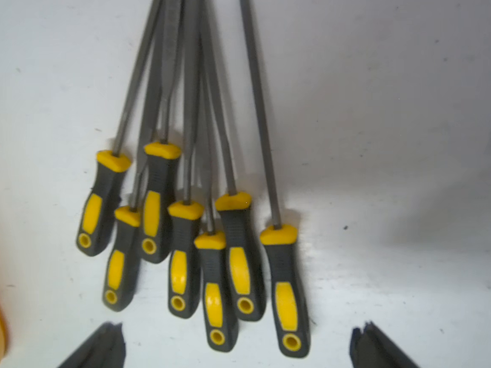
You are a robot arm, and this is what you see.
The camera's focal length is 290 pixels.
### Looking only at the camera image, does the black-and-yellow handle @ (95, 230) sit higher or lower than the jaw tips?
The black-and-yellow handle @ (95, 230) is higher in the camera image.

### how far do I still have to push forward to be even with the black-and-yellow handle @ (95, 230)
It's 6.8 cm.

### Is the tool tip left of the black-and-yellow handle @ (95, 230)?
No.

